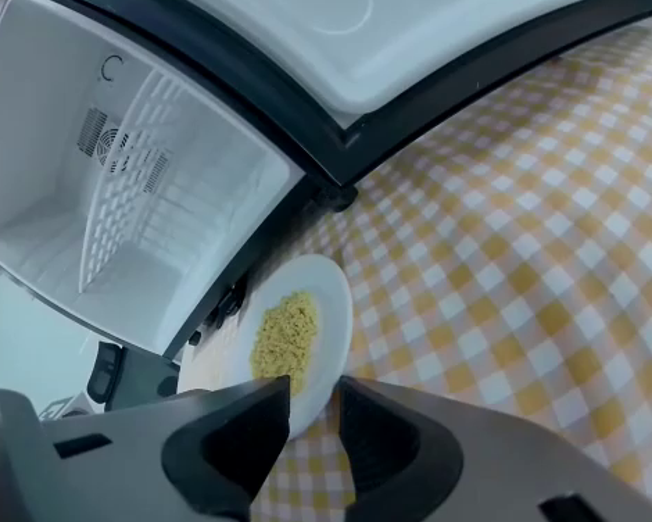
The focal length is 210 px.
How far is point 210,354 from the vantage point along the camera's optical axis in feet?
0.90

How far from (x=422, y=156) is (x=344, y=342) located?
0.15 meters

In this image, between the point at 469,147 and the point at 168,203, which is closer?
the point at 469,147

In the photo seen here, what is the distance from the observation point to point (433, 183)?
12.9cm

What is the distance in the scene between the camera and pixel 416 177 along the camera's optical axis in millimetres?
144

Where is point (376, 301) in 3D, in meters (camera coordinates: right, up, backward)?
(0.030, -0.024, -0.120)

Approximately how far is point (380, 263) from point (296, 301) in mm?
75

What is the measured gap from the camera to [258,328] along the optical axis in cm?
18.2

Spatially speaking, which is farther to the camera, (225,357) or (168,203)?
(168,203)

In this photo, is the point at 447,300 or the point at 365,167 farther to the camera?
the point at 365,167

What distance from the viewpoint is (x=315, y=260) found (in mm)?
165

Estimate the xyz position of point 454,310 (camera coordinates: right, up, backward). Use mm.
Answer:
(59, -22, -86)

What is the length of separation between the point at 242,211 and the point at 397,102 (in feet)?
0.71

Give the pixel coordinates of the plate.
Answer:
[332,322]

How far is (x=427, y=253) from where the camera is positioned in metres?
0.11

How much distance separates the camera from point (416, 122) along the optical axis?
11.3 centimetres

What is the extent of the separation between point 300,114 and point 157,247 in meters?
0.44

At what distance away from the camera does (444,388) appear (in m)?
0.07
